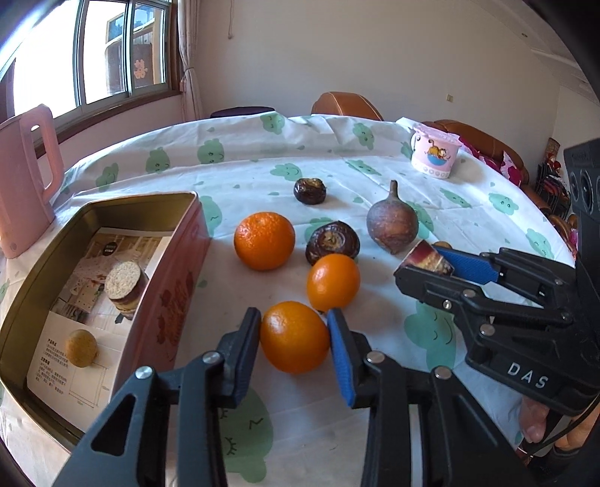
The vector from the surface at [222, 120] to the surface at [430, 181] has a length of 38.3 cm.
When the surface at [392, 313] and the surface at [430, 181] are compared by camera distance, the farther is the surface at [430, 181].
A straight line from the surface at [204, 95] to the surface at [201, 377] would be 265.4 cm long.
The z-distance from the camera to the surface at [373, 189] is 27.8 cm.
From the viewpoint of this photo, the surface at [204, 95] is 184.8 cm away.
The photo places the surface at [201, 377] at a depth of 6.5 cm.
In this image, the depth of the surface at [222, 120] is roughly 33.8 cm.
Relative to the camera, the surface at [248, 63] sits at a depth of 166.9 cm.
